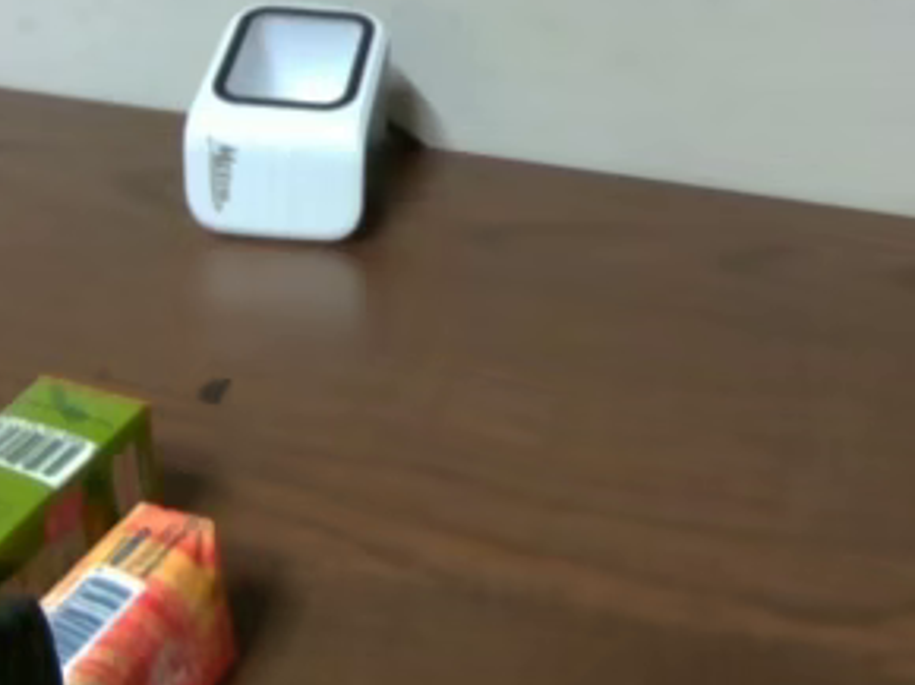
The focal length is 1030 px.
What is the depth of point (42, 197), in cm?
53.2
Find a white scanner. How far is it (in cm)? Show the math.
Location: (285, 124)
Endpoints: (188, 117), (380, 127)
Size in the image = sqrt((380 - 188)**2 + (127 - 117)**2) = 192 px
Actual size ~ 9.1 cm
Distance = focal length * actual size / size in the image = 1030 * 9.1 / 192 = 48.8 cm
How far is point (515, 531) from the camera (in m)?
0.345
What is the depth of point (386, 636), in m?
0.303
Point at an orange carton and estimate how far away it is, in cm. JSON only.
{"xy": [137, 604], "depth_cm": 24.0}
